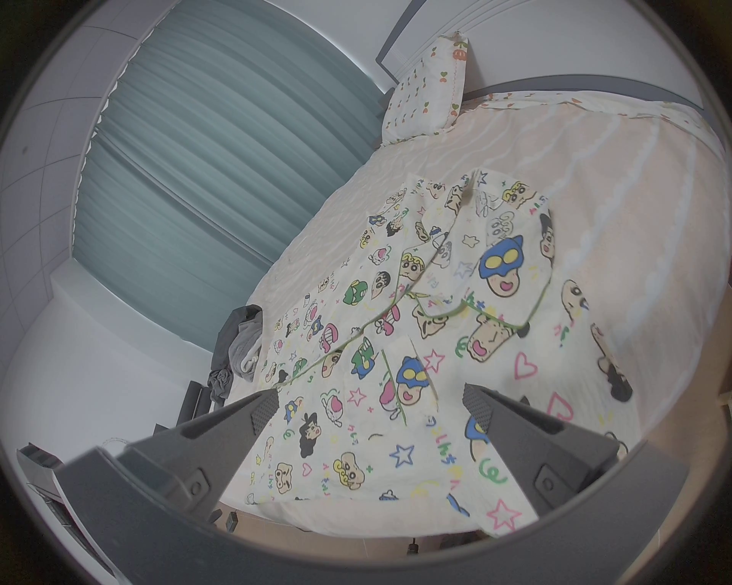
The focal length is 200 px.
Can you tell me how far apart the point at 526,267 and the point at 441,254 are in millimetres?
127

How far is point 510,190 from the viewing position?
7.37 inches

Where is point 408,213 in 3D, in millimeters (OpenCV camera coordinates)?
(72, -133, 316)

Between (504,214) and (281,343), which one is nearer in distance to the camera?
(504,214)

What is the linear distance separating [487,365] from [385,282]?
188mm

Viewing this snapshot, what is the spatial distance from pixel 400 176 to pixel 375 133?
3.942 ft

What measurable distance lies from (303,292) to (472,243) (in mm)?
468

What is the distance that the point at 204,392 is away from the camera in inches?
69.12

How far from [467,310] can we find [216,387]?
95.3 centimetres

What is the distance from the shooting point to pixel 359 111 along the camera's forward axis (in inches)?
46.28

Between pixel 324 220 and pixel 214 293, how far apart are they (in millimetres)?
1580

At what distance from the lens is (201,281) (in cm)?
160.6

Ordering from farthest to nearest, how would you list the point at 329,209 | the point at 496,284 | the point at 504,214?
the point at 329,209 > the point at 504,214 > the point at 496,284

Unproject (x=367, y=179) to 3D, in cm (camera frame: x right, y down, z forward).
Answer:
(0.8, -49.7, 79.3)

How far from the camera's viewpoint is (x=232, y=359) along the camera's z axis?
0.553 m

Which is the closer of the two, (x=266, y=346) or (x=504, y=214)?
(x=504, y=214)

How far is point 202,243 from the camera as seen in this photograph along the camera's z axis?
1409mm

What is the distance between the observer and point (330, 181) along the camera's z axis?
56.68 inches

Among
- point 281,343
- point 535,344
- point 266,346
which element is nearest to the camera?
point 535,344

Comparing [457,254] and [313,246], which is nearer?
[457,254]

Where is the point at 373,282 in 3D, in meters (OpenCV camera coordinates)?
(0.012, -0.017, 0.328)

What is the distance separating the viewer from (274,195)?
4.592ft

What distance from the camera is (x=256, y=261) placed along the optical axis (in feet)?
5.354
